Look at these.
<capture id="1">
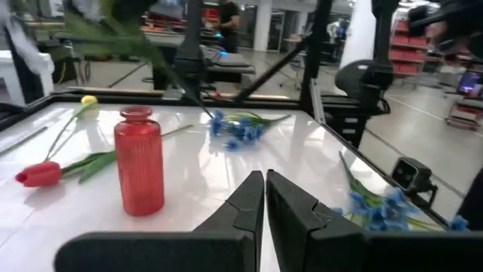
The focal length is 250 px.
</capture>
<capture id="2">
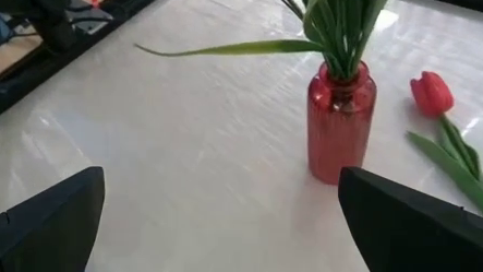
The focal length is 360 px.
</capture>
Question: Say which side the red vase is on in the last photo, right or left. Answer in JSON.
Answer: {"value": "right"}

